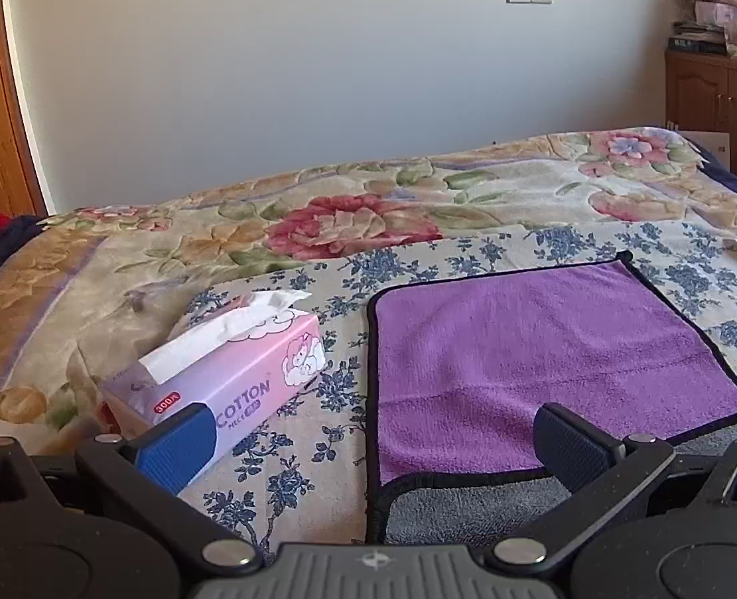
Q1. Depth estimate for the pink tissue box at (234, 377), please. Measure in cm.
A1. 32.2 centimeters.

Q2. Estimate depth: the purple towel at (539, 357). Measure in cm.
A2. 37.7 centimeters.

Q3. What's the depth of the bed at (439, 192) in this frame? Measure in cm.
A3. 85.7 centimeters.

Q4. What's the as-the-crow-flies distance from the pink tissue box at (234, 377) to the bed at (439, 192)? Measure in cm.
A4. 62.5 centimeters.

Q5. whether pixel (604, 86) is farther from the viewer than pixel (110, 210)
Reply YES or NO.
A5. YES.

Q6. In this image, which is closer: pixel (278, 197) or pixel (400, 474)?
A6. Pixel (400, 474).

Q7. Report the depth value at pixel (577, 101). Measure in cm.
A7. 164.0 centimeters.

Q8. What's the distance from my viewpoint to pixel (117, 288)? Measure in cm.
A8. 64.9 centimeters.

